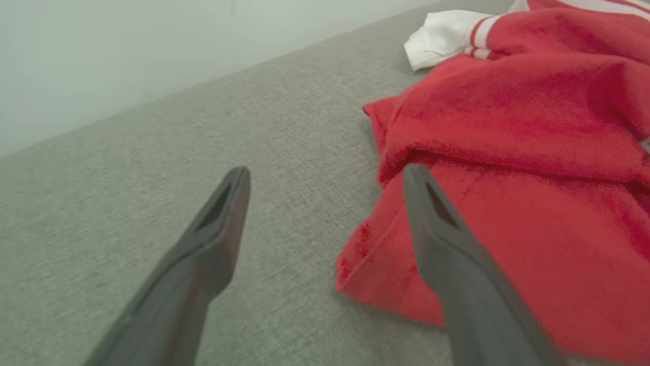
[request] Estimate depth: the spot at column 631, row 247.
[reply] 5.6in.
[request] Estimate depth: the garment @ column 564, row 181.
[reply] 6.6in.
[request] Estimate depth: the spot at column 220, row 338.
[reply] 5.2in.
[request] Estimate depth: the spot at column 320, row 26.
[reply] 20.3in.
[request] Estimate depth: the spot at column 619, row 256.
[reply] 5.4in.
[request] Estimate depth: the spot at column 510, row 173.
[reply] 6.6in.
